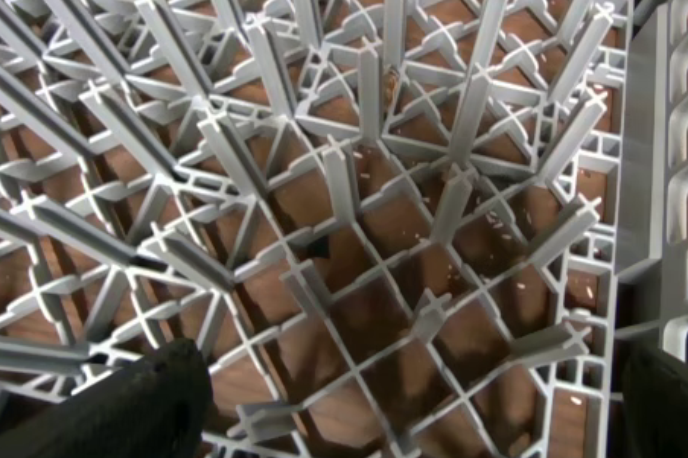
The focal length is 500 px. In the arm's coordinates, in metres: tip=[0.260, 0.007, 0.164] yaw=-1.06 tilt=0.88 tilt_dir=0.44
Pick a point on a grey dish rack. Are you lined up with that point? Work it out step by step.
Grey dish rack: at (96, 41)
Going straight down, the gripper lands at: (386, 397)
Gap right in the image ≈ -0.172 m
Gap up in the image ≈ 0.185 m
Image right, in the arm's axes = (cos(yaw), sin(yaw)) = (cos(-1.06), sin(-1.06)) = (0.489, -0.872)
Image up, in the arm's axes = (-sin(yaw), cos(yaw)) = (0.872, 0.489)
Move = gap right · image right + gap up · image up = -0.172 · (0.489, -0.872) + 0.185 · (0.872, 0.489) = (0.077, 0.240) m
Goal = tip + move = (0.260, 0.007) + (0.077, 0.240) = (0.337, 0.247) m
Length of the move = √(0.077² + 0.240²) = 0.252 m
Lined up (within 0.02 m)? 0.252 ≥ 0.02, so no
